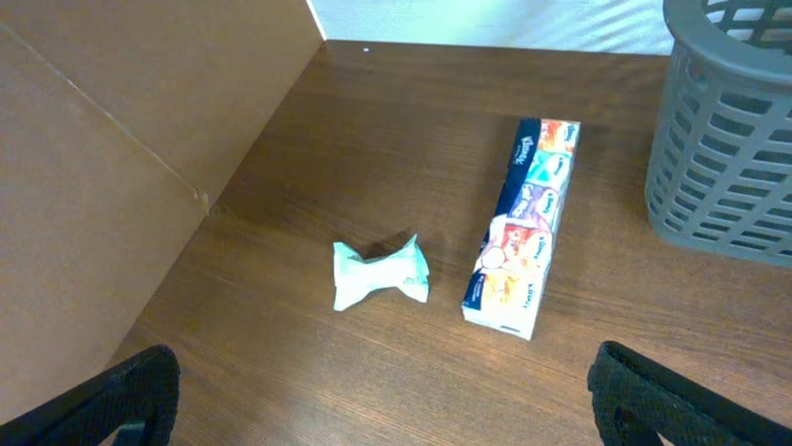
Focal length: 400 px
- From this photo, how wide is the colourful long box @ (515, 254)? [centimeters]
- approximately 6.7 cm
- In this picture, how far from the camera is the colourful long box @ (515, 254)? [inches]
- approximately 16.7 in
